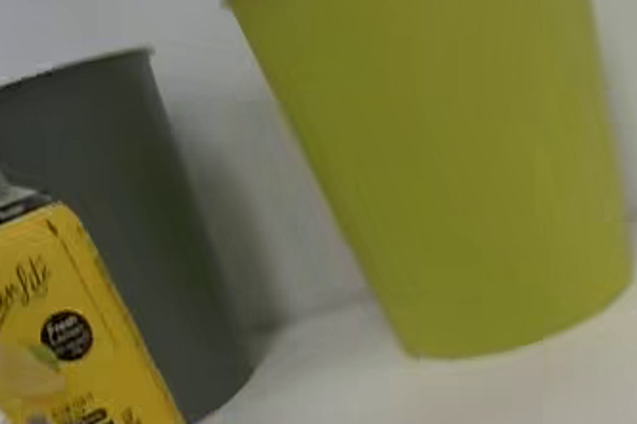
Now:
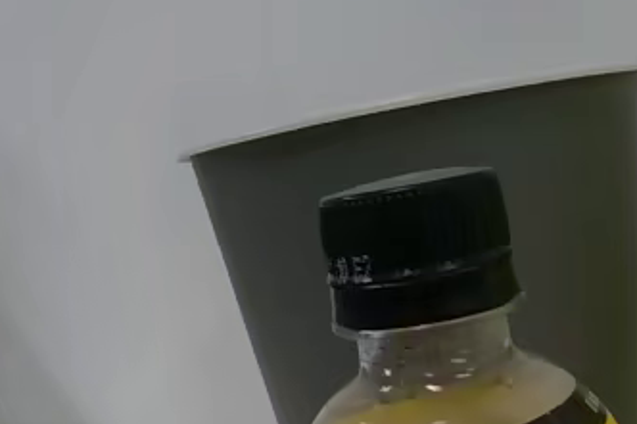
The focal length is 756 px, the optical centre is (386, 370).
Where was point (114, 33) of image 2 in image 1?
out of view
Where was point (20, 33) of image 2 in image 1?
out of view
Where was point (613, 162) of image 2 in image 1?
[130, 112]
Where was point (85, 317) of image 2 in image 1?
out of view
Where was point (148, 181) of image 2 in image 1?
out of view
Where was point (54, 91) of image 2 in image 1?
out of view
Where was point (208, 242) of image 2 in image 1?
out of view
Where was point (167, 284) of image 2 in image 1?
out of view
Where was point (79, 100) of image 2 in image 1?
out of view
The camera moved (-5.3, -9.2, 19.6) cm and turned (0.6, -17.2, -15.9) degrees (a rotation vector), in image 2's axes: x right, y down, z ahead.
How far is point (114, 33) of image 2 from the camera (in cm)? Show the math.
Match in image 1: out of view, so can't triangulate
Estimated depth ≈ 53.4 cm
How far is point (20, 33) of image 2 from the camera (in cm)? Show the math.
Match in image 1: out of view, so can't triangulate
Estimated depth ≈ 57.8 cm
